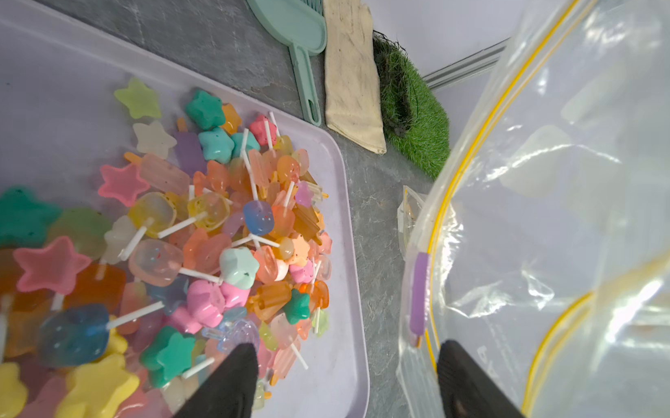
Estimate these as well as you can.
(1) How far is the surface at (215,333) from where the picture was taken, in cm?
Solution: 15.0 cm
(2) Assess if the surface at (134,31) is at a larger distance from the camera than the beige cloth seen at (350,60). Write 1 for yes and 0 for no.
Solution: 0
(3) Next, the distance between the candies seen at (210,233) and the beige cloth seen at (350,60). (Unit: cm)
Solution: 30.6 cm
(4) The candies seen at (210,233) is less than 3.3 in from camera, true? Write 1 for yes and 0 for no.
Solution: 0
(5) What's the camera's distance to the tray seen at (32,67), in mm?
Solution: 124 mm
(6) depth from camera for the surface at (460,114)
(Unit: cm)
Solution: 67.9 cm
